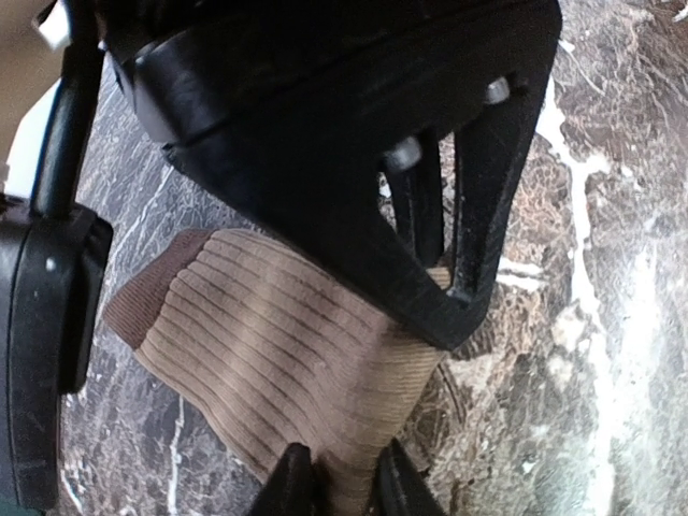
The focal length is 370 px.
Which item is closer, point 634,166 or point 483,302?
point 483,302

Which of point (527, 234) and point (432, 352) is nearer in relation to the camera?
point (432, 352)

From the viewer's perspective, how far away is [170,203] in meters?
0.211

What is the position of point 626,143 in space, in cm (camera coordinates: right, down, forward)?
(11.7, -4.7, 11.1)

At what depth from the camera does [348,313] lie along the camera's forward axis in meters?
0.111

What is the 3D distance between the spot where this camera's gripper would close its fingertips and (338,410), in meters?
0.013

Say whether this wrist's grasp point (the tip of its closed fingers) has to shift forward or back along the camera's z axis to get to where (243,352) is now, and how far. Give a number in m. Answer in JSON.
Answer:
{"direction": "forward", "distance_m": 0.036}

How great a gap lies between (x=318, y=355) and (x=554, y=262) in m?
0.084

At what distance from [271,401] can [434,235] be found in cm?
7.5

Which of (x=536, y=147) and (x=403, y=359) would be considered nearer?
(x=403, y=359)

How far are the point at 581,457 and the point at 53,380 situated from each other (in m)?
0.129

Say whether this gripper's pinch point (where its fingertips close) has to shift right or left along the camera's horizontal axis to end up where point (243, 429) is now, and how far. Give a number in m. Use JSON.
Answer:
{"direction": "left", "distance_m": 0.034}

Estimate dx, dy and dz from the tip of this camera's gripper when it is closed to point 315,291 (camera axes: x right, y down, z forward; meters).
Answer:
(-0.009, -0.041, 0.032)

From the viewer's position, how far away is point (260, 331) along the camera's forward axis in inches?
4.97

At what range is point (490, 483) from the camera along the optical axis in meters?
0.093

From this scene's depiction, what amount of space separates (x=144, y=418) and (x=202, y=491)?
0.052m

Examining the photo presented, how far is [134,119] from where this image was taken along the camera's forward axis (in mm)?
294

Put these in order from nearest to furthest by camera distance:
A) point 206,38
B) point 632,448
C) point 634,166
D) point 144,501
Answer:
point 206,38, point 632,448, point 634,166, point 144,501

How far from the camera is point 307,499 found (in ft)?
0.245

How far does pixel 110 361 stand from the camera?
184 mm

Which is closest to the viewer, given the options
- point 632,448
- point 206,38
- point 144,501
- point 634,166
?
point 206,38

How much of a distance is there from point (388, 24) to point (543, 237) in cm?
10.9

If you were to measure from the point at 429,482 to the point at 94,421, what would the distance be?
190 millimetres

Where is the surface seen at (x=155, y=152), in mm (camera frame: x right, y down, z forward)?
(-135, -81, 247)

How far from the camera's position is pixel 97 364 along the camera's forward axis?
18.9cm

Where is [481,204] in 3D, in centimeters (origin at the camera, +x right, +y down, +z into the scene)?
(2.9, -1.1, 7.0)

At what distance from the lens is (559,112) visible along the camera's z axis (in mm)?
129
